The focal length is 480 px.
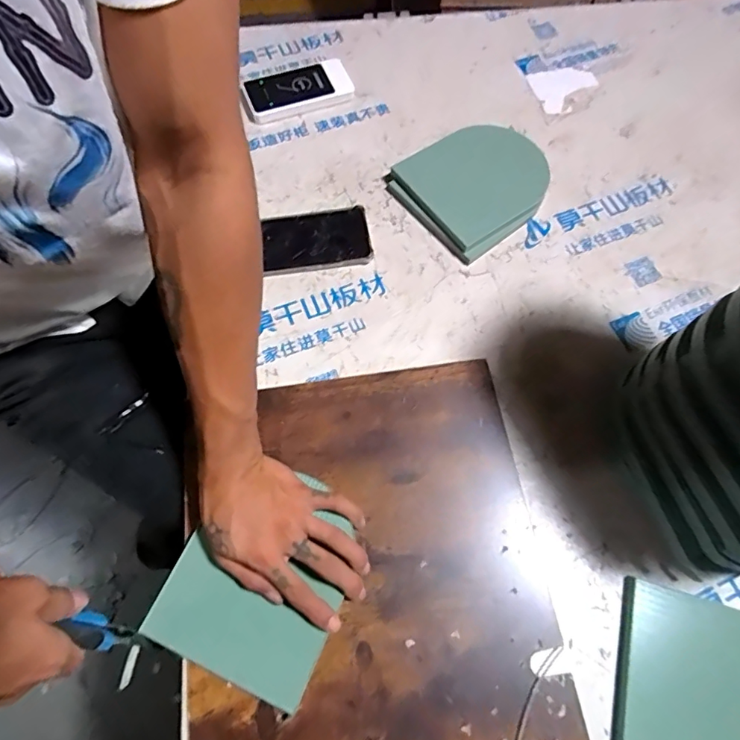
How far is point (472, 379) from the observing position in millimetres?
505

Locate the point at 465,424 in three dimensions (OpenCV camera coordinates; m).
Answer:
(0.098, 0.055, 0.486)

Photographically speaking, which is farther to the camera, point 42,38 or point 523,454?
point 523,454

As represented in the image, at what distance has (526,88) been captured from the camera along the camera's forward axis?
66.4 centimetres

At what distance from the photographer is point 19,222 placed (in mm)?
244

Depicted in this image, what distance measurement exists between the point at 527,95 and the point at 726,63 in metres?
0.297

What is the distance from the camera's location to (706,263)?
559 mm

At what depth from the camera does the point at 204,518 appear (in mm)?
405

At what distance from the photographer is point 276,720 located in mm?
389

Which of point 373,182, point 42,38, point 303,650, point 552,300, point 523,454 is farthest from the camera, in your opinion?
point 373,182

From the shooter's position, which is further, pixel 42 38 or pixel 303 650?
pixel 303 650

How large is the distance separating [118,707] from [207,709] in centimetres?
91.3

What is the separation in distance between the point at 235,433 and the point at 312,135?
0.439 metres

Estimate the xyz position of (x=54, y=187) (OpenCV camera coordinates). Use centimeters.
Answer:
(-15.8, -9.1, 23.8)

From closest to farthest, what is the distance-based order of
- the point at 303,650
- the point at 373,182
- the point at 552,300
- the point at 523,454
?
1. the point at 303,650
2. the point at 523,454
3. the point at 552,300
4. the point at 373,182

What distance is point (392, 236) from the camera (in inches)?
22.68

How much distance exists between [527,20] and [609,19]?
12.0 centimetres

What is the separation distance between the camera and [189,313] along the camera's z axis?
0.335 metres

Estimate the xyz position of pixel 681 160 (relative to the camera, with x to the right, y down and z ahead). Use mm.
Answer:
(400, -269, 611)

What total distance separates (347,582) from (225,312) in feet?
0.806

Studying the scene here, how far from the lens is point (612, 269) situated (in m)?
0.557

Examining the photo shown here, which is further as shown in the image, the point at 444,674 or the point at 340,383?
the point at 340,383

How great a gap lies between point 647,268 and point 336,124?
0.434m
